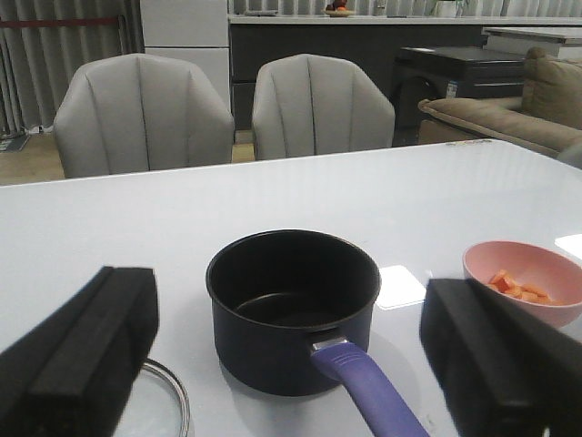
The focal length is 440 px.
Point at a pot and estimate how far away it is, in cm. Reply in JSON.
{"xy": [293, 305], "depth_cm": 52.1}
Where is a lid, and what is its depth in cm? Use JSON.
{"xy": [168, 404], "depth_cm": 39.8}
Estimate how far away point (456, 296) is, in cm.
9.4
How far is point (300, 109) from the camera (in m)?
1.438
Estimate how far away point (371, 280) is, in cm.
43.8
